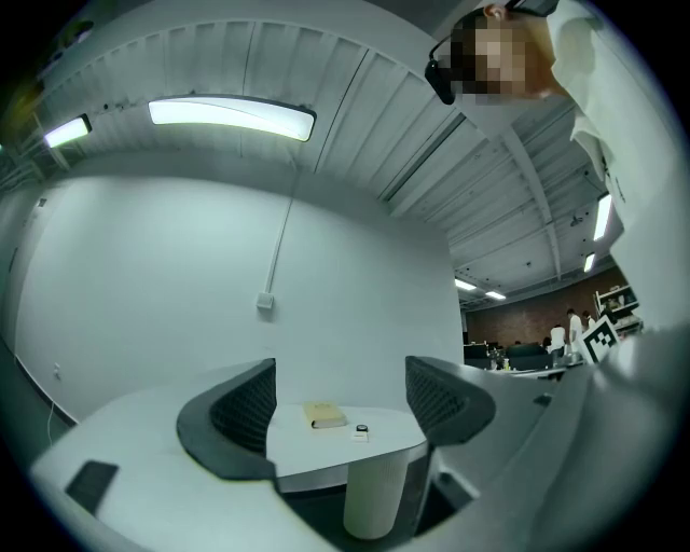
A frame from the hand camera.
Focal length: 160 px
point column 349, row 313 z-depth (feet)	3.6
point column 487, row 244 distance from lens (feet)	6.9
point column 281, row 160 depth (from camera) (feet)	4.2
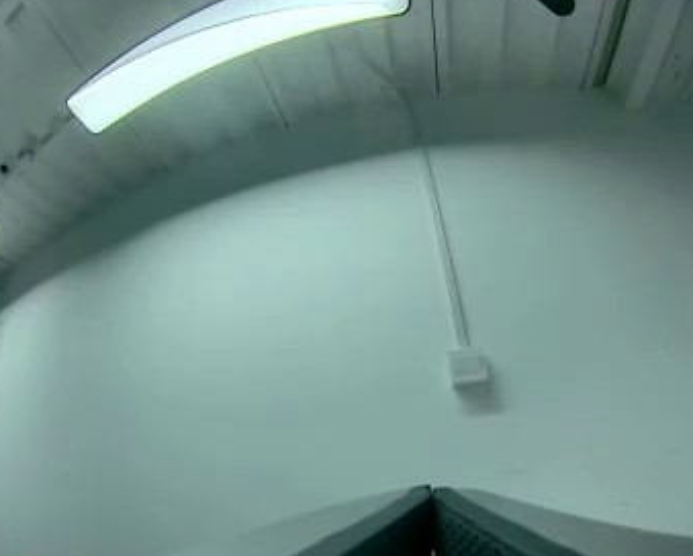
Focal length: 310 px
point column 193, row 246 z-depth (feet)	4.2
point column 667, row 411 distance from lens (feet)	1.5
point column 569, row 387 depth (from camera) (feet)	1.9
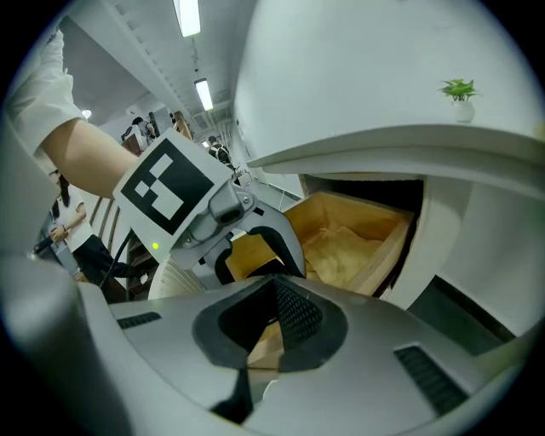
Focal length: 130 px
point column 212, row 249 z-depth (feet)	0.4
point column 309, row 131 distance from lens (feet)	3.0
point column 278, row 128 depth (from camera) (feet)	4.5
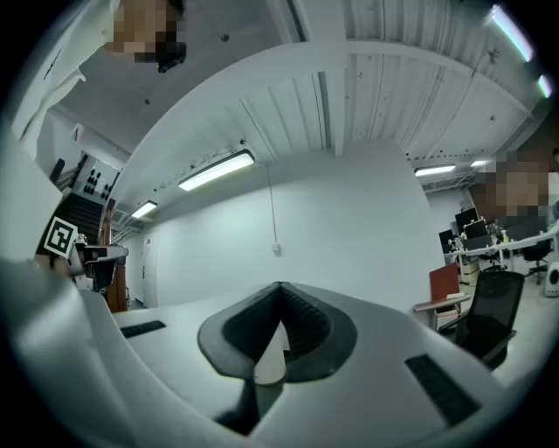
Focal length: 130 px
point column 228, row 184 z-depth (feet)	7.1
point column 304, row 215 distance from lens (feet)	5.1
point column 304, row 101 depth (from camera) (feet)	3.6
